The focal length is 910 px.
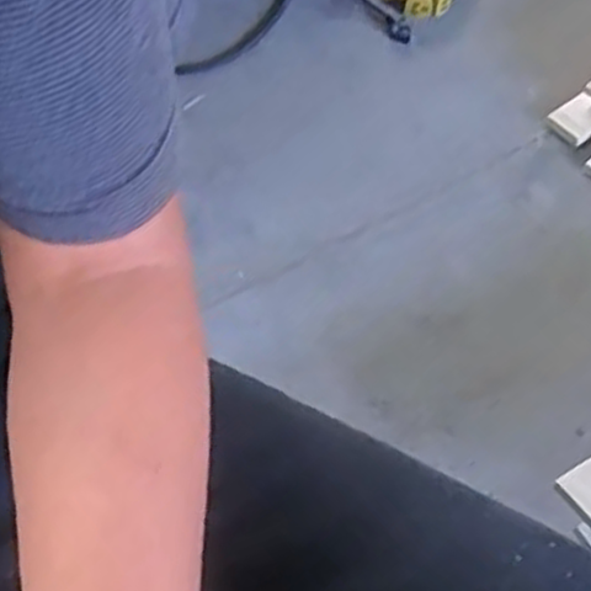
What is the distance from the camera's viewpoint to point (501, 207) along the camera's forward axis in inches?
54.25

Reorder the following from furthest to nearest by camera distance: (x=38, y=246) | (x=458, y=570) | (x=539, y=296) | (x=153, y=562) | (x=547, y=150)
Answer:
(x=547, y=150)
(x=539, y=296)
(x=458, y=570)
(x=38, y=246)
(x=153, y=562)

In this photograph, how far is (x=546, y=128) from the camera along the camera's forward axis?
1.42 m

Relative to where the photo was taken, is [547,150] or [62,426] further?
[547,150]

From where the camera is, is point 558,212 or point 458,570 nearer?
point 458,570

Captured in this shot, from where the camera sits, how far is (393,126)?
4.884 feet

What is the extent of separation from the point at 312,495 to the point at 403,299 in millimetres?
856

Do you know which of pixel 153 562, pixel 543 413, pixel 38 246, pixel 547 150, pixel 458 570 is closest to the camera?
pixel 153 562

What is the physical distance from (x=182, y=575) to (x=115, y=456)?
0.05 m

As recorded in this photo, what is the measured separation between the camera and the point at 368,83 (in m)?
1.52

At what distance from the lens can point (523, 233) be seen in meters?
1.34

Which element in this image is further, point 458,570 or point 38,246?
point 458,570

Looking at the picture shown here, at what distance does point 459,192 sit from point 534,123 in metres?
0.15

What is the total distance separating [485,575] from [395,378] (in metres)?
0.75

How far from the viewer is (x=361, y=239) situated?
138.6 cm

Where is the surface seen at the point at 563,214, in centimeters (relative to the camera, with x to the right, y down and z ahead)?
(37.8, -11.2, 133.8)

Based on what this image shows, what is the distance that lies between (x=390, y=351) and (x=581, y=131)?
47.0 cm

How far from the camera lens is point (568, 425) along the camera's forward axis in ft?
3.66

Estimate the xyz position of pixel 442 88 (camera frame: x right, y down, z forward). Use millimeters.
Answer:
(230, -326, 1489)

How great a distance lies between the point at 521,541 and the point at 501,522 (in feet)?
0.05

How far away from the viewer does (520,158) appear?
1412 millimetres

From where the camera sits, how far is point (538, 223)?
1.34 meters

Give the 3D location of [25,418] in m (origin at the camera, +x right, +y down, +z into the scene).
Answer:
(-0.107, 0.048, 0.351)
